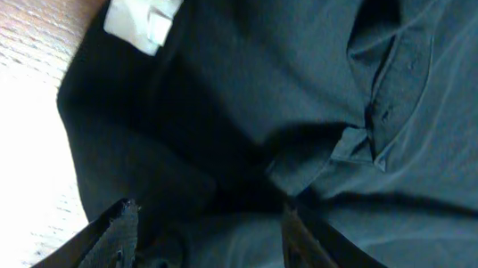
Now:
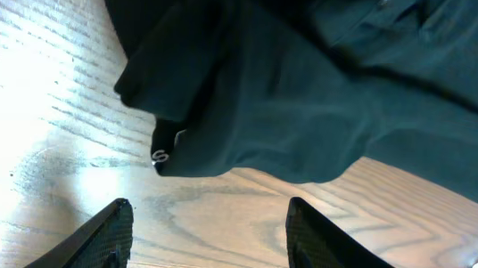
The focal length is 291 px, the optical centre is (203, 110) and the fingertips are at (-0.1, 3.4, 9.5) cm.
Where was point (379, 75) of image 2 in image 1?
[342, 202]
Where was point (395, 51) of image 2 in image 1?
[354, 180]
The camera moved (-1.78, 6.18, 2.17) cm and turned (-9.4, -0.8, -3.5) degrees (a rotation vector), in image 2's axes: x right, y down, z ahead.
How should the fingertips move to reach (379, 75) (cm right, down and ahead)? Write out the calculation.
Match in image 1: (342, 202)
Lens distortion: small
With the camera's turn undone = (342, 202) rotated by (9.4, 0.8, 3.5) degrees = (337, 160)
Shift in y = 160 - 75 = 85 px
Pixels from centre = 160 - 110 = 50 px
Depth = (focal length × move down - pixels from centre × move ahead) / shift = (291 × 6.18 - 50 × 2.17) / 85 = (1798.38 - 108.5) / 85 = 1689.88 / 85 = 19.9 cm
Right of the camera ≈ 12.2 cm
Down from the camera ≈ -2.4 cm
Offset = (right, down, depth) - fingertips = (12.2, -2.4, 19.9) - (-0.1, 3.4, 9.5) = (12.3, -5.8, 10.4) cm
Between the fingers? no
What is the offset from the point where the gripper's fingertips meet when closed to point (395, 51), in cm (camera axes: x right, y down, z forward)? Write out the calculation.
Match in image 1: (354, 180)
Lens distortion: small
With the camera's turn undone = (354, 180) rotated by (9.4, 0.8, 3.5) degrees = (352, 140)
Shift in y = 140 - 51 = 89 px
Pixels from centre = 140 - 110 = 30 px
Depth = (focal length × move down - pixels from centre × move ahead) / shift = (291 × 6.18 - 30 × 2.17) / 89 = (1798.38 - 65.1) / 89 = 1733.28 / 89 = 19.5 cm
Right of the camera ≈ 13.1 cm
Down from the camera ≈ -4.0 cm
Offset = (right, down, depth) - fingertips = (13.1, -4.0, 19.5) - (-0.1, 3.4, 9.5) = (13.2, -7.4, 10.0) cm
Between the fingers? no
